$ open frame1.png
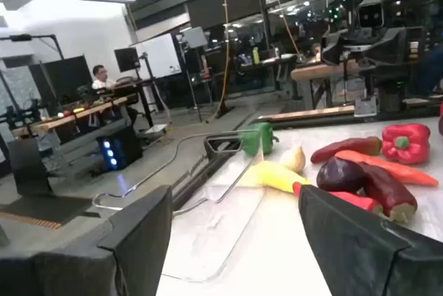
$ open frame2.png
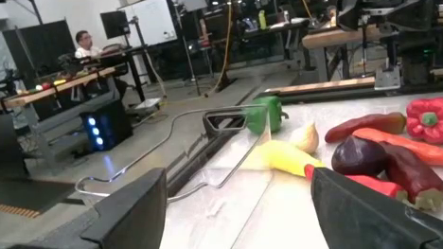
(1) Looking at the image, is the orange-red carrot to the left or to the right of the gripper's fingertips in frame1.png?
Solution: Right
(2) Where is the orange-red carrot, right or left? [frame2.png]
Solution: Right
